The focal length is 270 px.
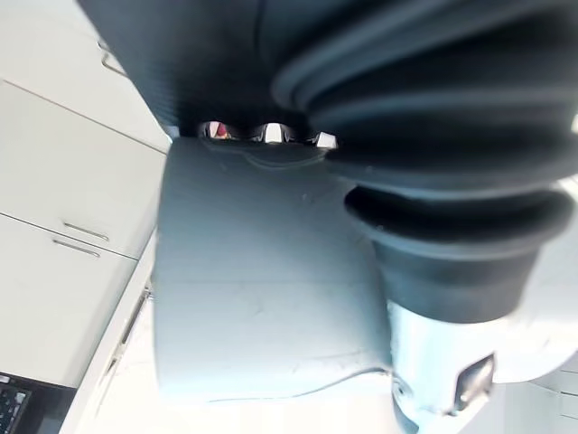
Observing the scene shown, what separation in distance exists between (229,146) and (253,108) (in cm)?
1.4

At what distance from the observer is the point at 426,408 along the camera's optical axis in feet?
0.231

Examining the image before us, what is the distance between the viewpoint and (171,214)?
0.076 m

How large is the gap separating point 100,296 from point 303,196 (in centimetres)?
103.5

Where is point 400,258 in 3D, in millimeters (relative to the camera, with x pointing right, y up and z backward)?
(23, -7, -61)

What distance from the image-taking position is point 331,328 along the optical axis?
0.076 meters

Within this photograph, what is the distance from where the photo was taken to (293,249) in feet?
0.257

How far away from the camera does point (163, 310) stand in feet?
0.233

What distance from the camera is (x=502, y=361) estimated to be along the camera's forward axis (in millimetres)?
80

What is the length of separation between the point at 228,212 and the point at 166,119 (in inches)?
1.55

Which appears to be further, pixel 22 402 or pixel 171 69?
pixel 22 402

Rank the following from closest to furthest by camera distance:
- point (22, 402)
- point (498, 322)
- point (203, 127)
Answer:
1. point (498, 322)
2. point (203, 127)
3. point (22, 402)

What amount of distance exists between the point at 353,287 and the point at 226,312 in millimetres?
36

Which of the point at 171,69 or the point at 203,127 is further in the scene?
the point at 203,127

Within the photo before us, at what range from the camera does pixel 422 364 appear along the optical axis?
0.068 m

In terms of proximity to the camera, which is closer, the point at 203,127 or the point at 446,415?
the point at 446,415

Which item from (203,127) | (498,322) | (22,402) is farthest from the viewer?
(22,402)

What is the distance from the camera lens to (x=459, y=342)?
63 millimetres

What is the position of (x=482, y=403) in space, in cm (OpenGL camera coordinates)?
(4.9, -4.7, -7.2)

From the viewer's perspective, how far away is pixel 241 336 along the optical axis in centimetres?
7.3

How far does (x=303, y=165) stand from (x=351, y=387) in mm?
67

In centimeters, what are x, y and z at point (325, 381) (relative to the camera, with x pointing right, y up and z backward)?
(0.8, -4.3, -7.6)

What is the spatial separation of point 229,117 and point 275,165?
21 millimetres
